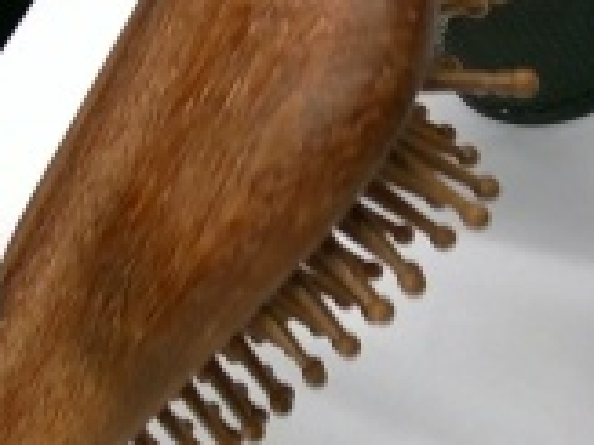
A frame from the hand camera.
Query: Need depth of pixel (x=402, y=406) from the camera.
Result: Roughly 24.9 centimetres.
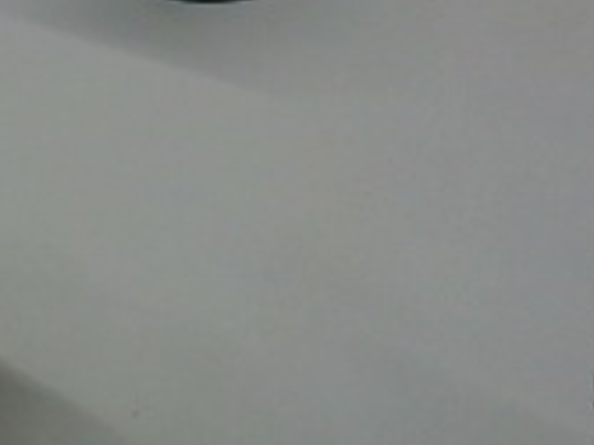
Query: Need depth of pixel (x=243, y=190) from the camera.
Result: Roughly 23.0 centimetres.
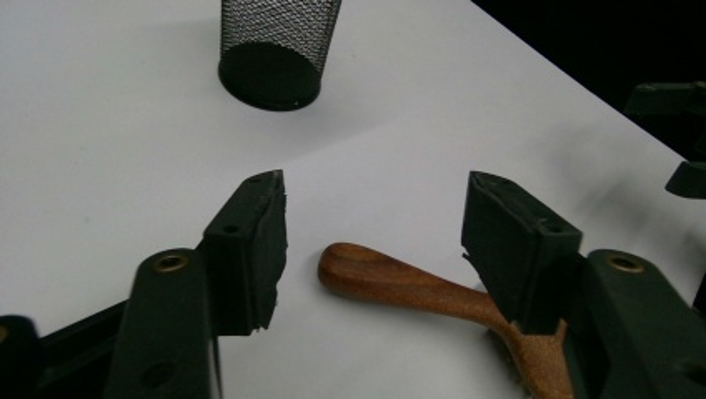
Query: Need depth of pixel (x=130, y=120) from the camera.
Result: Roughly 23.5 centimetres.
